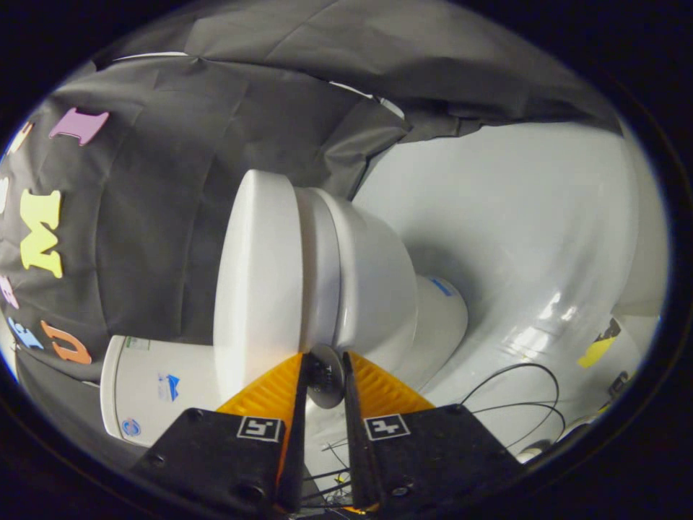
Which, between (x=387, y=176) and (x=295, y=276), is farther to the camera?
(x=387, y=176)

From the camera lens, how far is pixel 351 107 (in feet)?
2.48

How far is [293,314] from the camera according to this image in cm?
15.0

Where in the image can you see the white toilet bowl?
[375,282]

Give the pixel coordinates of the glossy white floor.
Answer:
(530, 238)

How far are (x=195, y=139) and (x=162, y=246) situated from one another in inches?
19.60

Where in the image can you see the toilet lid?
(255, 282)

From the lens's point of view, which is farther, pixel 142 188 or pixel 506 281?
pixel 142 188

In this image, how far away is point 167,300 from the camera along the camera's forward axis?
30.45 inches

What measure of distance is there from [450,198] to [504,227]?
0.655 ft

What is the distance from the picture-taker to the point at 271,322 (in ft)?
0.47

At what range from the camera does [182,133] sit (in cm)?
55.5

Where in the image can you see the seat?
(320, 267)

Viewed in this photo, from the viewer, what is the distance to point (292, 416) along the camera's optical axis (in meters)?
0.07

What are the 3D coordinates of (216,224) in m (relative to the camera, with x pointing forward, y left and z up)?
(0.821, 0.517, 0.168)

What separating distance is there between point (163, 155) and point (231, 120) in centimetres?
29.6

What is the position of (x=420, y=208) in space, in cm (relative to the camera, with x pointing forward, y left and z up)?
(68.6, -23.3, 18.4)

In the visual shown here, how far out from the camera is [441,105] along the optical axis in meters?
0.54

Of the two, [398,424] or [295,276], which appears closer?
[398,424]

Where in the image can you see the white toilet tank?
[148,393]

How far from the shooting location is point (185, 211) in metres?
0.71

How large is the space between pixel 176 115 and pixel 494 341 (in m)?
1.21
